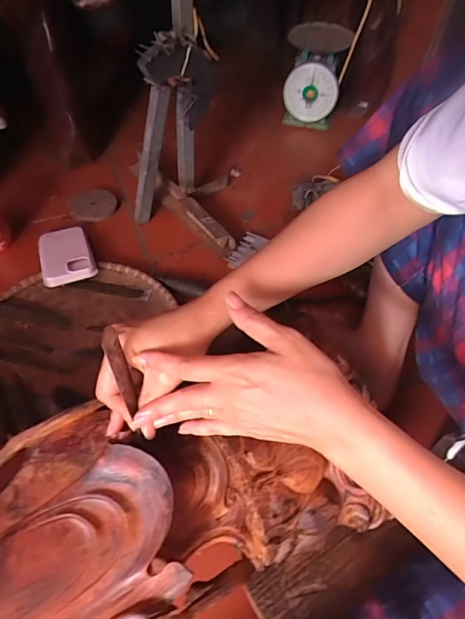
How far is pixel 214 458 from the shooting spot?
1.278 feet

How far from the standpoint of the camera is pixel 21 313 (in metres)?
0.715

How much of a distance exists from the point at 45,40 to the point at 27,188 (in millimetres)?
317

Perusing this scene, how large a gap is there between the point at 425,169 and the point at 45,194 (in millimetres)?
852

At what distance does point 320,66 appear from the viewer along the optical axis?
1.010 m

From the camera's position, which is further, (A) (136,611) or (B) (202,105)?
(B) (202,105)

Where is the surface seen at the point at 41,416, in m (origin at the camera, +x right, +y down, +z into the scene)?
(-0.269, 0.150, 0.600)

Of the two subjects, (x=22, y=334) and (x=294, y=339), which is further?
(x=22, y=334)

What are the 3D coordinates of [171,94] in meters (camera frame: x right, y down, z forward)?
(-0.099, -0.345, 0.686)

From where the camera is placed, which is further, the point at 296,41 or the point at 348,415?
the point at 296,41

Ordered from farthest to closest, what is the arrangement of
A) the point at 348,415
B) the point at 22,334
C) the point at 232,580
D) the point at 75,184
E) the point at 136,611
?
the point at 75,184 → the point at 22,334 → the point at 232,580 → the point at 136,611 → the point at 348,415

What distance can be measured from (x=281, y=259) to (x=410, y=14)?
36.96 inches

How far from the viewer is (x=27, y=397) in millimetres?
621

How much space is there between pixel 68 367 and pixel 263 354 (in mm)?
451

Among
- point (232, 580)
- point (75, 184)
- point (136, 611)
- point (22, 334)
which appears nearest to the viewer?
point (136, 611)

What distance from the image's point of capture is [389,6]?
0.934 metres

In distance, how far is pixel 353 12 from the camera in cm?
91.6

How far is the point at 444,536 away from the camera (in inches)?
10.55

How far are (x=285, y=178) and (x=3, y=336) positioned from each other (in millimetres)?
692

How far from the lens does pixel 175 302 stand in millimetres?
721

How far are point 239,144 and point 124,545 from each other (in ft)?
3.090

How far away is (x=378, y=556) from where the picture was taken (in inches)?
17.35

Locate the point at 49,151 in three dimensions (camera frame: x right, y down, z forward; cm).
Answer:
(-40.0, -34.6, 93.3)
